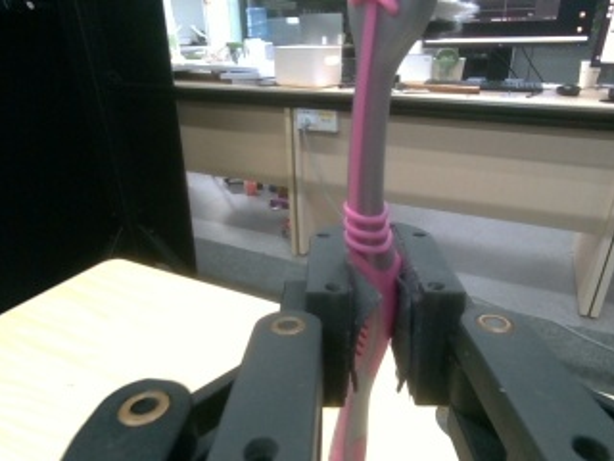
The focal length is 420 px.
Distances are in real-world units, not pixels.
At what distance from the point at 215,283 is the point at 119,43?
0.925 metres

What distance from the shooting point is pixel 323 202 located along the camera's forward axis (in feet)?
5.710

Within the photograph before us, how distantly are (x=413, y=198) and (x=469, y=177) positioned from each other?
0.213 meters

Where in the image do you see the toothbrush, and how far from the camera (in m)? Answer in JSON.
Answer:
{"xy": [373, 145], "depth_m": 0.075}

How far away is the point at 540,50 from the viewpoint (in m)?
1.578

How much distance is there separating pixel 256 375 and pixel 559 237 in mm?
2222

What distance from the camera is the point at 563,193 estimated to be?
1.274 m

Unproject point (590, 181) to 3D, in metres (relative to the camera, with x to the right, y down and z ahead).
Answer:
(0.867, -0.150, 1.225)

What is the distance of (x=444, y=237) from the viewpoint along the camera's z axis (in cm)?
197.5

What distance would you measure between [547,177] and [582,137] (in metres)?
0.151

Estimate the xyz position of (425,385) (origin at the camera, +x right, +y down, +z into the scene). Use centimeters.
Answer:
(2.3, 3.0, 7.9)

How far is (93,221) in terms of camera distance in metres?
1.463

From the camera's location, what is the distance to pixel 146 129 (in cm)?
134.7

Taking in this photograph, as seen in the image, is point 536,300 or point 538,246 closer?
point 536,300

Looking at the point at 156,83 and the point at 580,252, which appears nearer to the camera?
the point at 156,83

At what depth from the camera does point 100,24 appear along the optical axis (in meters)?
1.267

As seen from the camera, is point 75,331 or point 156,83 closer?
point 75,331

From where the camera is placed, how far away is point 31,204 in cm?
130.6
